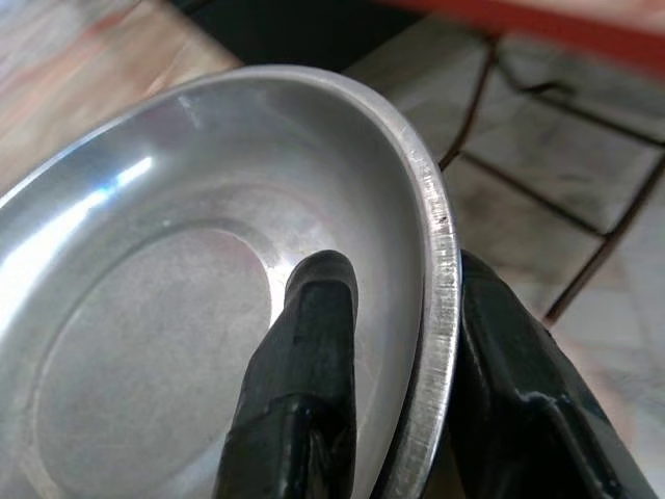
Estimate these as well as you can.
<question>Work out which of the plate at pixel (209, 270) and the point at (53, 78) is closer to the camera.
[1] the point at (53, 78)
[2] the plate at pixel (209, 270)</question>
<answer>2</answer>
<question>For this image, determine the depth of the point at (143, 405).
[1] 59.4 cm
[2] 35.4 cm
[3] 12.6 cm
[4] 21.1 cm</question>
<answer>3</answer>
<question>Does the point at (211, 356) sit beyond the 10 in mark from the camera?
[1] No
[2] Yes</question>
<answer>1</answer>
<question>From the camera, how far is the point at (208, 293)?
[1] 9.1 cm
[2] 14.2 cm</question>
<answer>2</answer>
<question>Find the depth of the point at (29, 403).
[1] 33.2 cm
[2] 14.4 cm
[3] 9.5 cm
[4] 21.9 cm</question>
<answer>2</answer>
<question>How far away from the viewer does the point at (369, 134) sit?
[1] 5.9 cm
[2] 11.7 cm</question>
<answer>2</answer>
